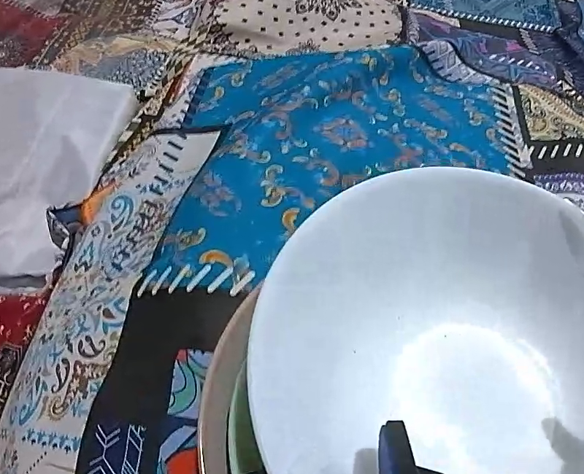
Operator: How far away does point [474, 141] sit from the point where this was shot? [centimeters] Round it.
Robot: 30
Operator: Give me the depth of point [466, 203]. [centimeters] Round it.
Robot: 15
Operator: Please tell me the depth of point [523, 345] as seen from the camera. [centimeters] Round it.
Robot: 15
